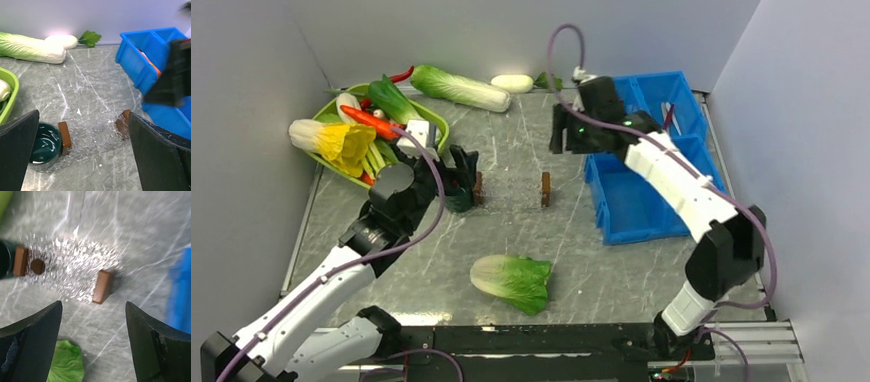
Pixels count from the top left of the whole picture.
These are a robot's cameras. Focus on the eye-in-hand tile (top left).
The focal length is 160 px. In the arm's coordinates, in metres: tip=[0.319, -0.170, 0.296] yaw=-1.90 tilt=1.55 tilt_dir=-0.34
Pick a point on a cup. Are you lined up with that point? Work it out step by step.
Cup: at (44, 145)
Where the gripper would land, going straight down: (62, 176)
Gap right in the picture: about -0.052 m
Gap up in the picture: about 0.063 m
Picture right, in the arm's axes = (cos(yaw), sin(yaw)) = (cos(-1.90), sin(-1.90)) = (-0.323, -0.946)
Picture up, in the arm's axes = (-sin(yaw), cos(yaw)) = (0.946, -0.323)
Move = gap right * picture right + gap up * picture up = -0.052 * (-0.323, -0.946) + 0.063 * (0.946, -0.323) = (0.076, 0.029) m
Goal = tip + move = (0.319, -0.170) + (0.076, 0.029) = (0.395, -0.141) m
Distance to move = sqrt(0.076^2 + 0.029^2) = 0.081 m
Lined up (within 0.02 m)? 0.081 >= 0.02, so no
